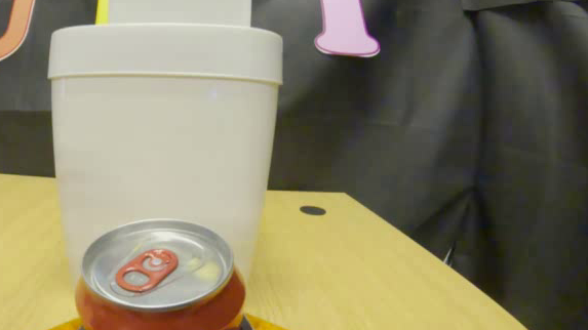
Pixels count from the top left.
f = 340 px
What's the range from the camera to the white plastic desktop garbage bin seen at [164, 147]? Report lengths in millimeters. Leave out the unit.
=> 237
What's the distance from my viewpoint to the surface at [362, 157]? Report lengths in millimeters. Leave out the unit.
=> 822
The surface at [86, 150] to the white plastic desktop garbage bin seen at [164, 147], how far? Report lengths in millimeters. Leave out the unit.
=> 65
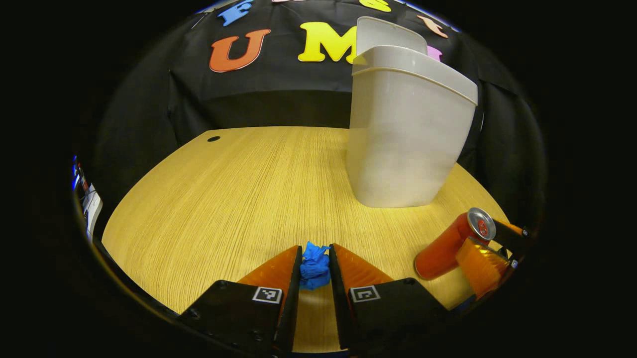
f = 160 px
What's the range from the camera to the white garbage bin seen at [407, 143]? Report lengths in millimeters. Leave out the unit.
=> 170
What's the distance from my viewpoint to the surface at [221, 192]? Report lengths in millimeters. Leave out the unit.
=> 268
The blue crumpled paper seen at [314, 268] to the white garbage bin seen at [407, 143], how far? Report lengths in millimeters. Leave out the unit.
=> 186
